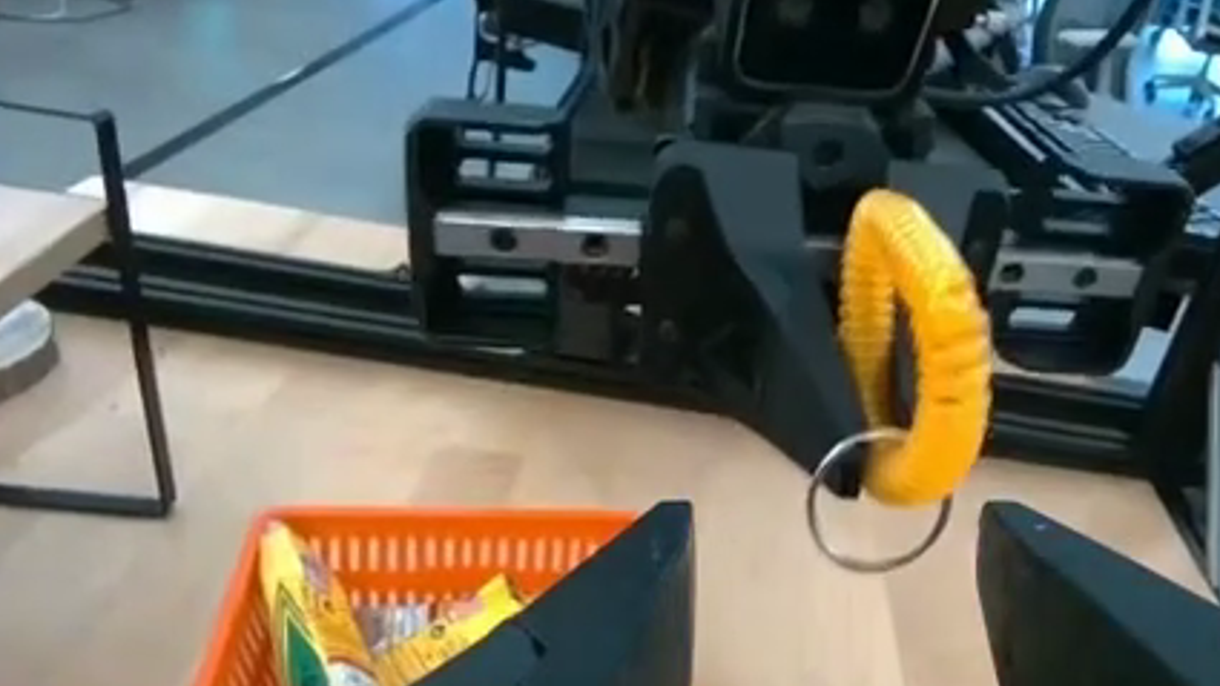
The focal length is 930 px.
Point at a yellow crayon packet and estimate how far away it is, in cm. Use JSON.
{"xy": [322, 658], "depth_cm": 29.6}
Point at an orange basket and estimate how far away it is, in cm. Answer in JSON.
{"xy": [411, 558], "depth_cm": 36.1}
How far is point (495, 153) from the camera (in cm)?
20.6
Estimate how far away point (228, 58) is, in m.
3.482
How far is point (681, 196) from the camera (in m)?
0.192
